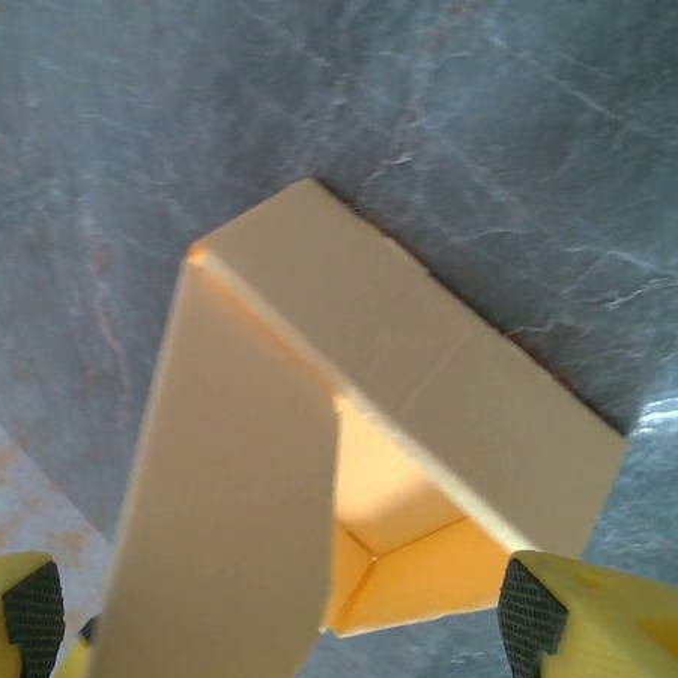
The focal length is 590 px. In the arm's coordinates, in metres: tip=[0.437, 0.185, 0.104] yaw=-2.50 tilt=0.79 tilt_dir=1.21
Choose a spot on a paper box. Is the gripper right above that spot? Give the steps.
Paper box: at (352, 451)
Where the gripper would land: (513, 301)
Gap right in the image ≈ -0.030 m
Gap up in the image ≈ -0.086 m
Image right, in the arm's axes = (cos(yaw), sin(yaw)) = (cos(-2.50), sin(-2.50)) = (-0.801, -0.598)
Image up, in the arm's axes = (-sin(yaw), cos(yaw)) = (0.598, -0.801)
Move = gap right × image right + gap up × image up = -0.030 × (-0.801, -0.598) + (-0.086) × (0.598, -0.801) = (-0.027, 0.087) m
New position = tip + move = (0.437, 0.185) + (-0.027, 0.087) = (0.410, 0.272) m
Distance to move = √((-0.027)² + 0.087²) = 0.091 m
Lined up (within 0.02 m)? 0.091 ≥ 0.02, so no
